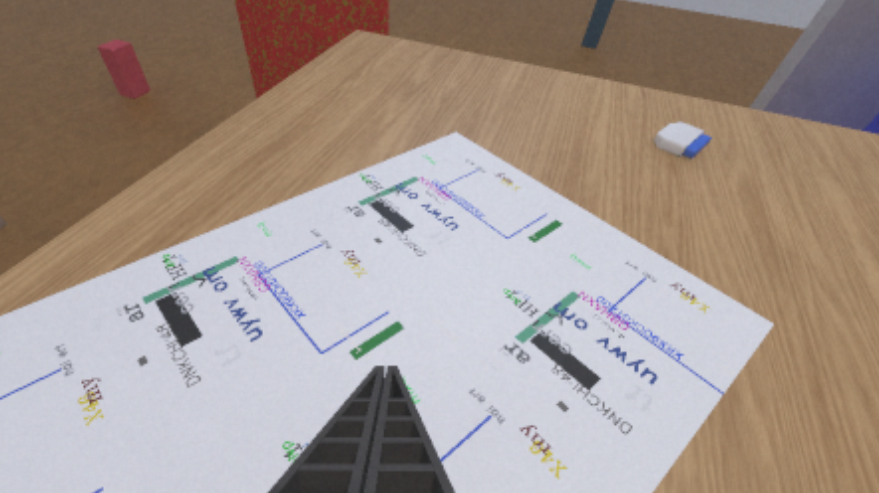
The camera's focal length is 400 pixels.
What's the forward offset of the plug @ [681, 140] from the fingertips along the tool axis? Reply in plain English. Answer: Depth-wise, along the approach, the plug @ [681, 140] lies in front of the fingers by 0.17m.
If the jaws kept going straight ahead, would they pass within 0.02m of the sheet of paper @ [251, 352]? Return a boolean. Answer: False
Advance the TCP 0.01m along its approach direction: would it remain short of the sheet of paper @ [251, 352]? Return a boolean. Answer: True
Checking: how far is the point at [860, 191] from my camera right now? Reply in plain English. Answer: The camera's distance to the point at [860, 191] comes out to 0.26m.
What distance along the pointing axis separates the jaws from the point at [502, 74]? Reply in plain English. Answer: The remaining forward travel before the fingers are even with the point at [502, 74] is 0.26m.
